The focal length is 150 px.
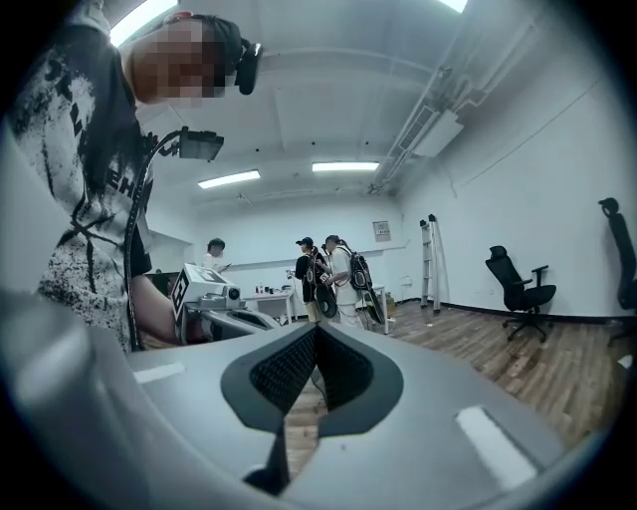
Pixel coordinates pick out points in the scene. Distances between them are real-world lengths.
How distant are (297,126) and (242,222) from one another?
257.7 cm

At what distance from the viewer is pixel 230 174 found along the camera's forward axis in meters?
2.215

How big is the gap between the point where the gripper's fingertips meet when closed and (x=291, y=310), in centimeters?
367.2

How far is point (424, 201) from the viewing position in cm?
285.0

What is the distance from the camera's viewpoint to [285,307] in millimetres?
3429

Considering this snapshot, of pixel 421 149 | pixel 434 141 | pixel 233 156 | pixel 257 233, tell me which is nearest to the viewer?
pixel 434 141

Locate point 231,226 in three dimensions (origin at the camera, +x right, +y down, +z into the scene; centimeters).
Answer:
(-222.8, -55.8, 355.7)

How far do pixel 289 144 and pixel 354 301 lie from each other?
283.4 cm

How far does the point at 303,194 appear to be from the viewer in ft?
12.151

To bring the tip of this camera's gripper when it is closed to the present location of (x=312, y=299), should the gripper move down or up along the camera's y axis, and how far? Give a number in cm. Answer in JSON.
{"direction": "down", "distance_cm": 62.3}

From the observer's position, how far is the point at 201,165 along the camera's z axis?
2.429 meters

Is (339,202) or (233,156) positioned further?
(339,202)

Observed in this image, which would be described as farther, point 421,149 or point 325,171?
point 325,171

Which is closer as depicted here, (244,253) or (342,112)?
(342,112)

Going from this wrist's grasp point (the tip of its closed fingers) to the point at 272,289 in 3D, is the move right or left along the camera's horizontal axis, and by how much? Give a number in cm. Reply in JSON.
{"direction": "left", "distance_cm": 92.7}

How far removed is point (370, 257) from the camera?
3.659m

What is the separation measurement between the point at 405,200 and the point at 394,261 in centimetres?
163.0

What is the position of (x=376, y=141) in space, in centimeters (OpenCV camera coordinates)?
(117.5, -211.4, 251.4)

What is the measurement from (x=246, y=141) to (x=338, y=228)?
8.967ft

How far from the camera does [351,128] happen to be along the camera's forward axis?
222.8 cm

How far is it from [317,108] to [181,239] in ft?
13.015

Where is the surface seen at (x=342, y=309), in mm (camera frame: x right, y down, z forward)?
(276, 669, 1564)

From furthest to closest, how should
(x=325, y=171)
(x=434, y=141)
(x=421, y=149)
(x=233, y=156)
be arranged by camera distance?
(x=325, y=171) → (x=233, y=156) → (x=421, y=149) → (x=434, y=141)

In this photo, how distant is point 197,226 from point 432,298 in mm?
6045

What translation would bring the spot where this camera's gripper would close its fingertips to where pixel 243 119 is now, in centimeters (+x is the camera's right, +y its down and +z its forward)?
(-115.8, -208.0, 167.4)

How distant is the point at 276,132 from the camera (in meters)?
2.179

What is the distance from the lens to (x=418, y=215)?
3116 mm
